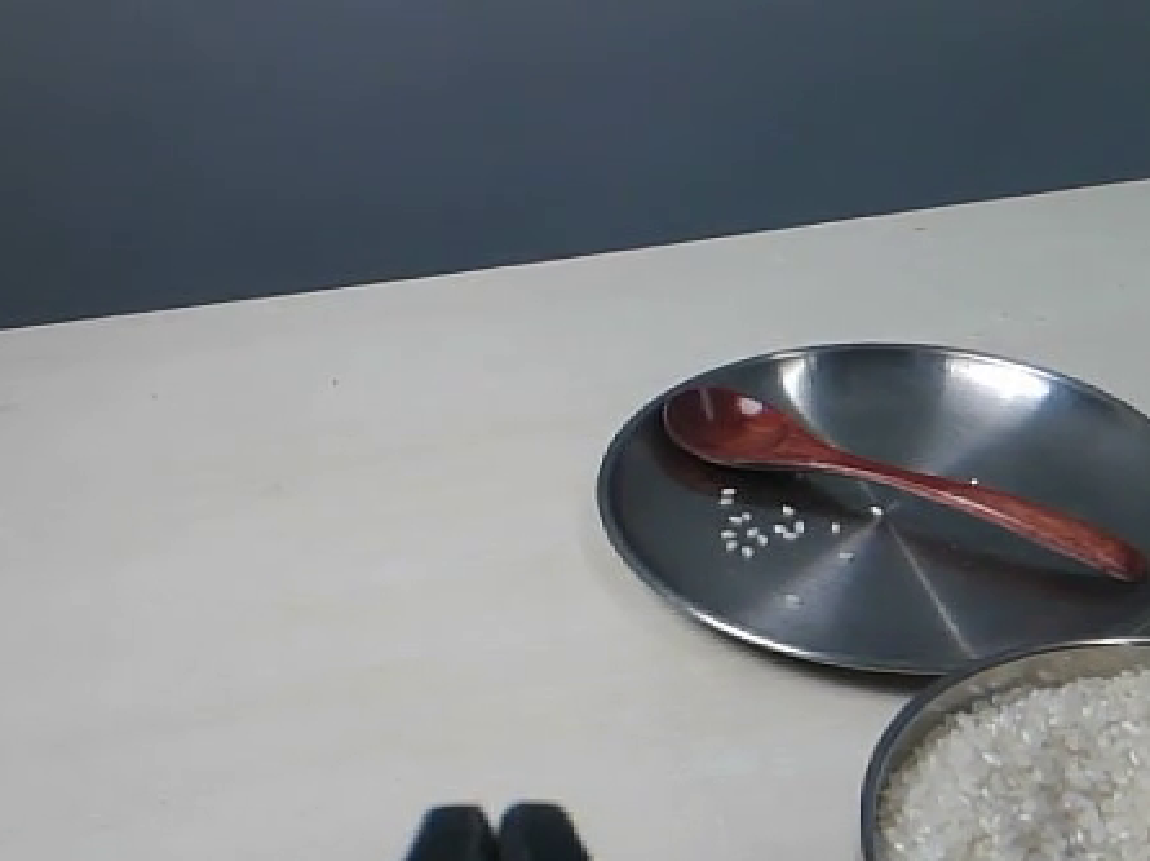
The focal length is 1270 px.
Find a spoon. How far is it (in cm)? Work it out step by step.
Pixel: (727, 427)
Opposite edges: (664, 410), (1131, 544)
Span in the image = √((1131 - 664)² + (544 - 410)²) = 486 px
True span ≈ 17.0 cm
Distance from the camera = focal length · true span / span in the image = 1270 · 17.0 / 486 = 44.4 cm
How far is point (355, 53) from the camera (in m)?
0.784
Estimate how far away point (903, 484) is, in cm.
44.2
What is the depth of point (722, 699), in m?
0.383
